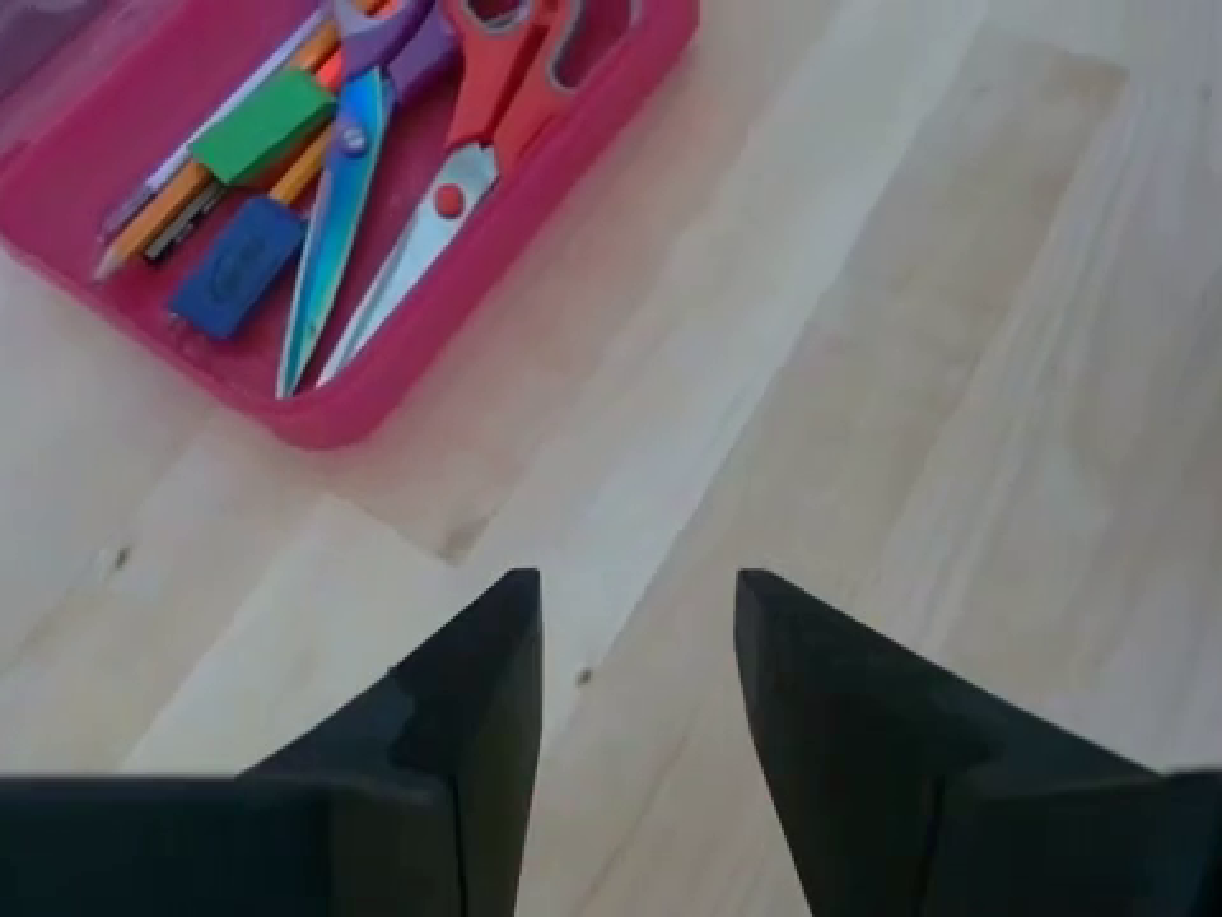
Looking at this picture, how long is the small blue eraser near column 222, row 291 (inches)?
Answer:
1.9 in
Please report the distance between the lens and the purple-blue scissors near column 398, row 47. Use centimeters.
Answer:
27.6 cm
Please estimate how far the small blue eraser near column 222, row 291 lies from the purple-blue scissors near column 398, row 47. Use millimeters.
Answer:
103 mm
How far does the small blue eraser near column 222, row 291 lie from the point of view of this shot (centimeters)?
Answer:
25.4 cm
